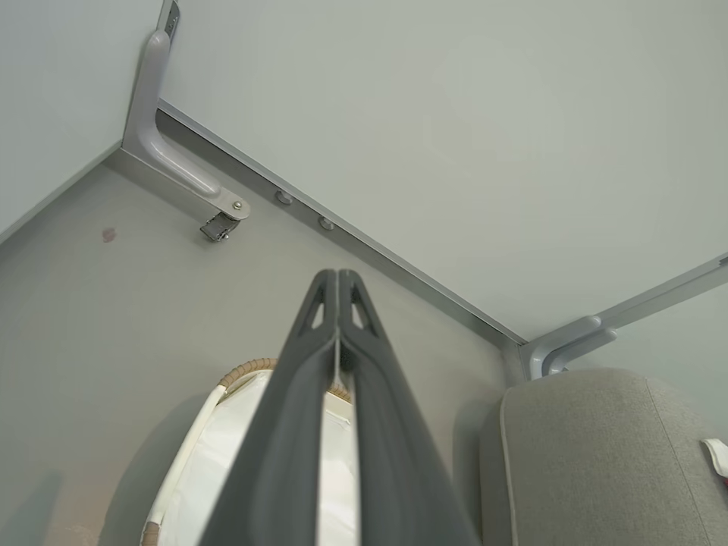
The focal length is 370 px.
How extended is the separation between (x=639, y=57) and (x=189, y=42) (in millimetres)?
608

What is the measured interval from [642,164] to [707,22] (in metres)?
0.192

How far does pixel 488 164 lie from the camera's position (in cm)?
60.2

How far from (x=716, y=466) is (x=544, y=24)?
22.45 inches

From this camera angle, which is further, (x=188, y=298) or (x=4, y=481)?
(x=188, y=298)

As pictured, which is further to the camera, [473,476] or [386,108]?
[473,476]

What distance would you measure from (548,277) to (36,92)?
0.819m

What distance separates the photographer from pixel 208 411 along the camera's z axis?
30.9cm

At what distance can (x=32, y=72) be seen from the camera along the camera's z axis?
0.253 meters

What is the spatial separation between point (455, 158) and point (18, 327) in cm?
63.2

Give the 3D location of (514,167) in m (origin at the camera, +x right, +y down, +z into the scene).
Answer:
(0.238, -0.167, 0.602)

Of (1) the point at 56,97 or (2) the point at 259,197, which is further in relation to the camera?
(2) the point at 259,197

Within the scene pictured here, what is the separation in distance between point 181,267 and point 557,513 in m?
0.614

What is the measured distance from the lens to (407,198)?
26.20 inches

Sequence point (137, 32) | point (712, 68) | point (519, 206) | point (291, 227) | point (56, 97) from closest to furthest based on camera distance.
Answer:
point (56, 97) → point (137, 32) → point (712, 68) → point (519, 206) → point (291, 227)

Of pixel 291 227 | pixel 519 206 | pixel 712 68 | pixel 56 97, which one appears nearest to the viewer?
pixel 56 97

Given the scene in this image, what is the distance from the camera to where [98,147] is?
43.3 cm

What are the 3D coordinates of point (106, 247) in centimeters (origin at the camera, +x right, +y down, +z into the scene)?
(-35.8, -3.5, 48.0)

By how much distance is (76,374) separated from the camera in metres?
0.390

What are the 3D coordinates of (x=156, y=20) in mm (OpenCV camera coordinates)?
(-235, -289, 383)

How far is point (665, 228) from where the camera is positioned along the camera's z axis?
65.2 cm

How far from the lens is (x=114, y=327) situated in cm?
44.0

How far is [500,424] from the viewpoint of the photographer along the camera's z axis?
63.9 cm
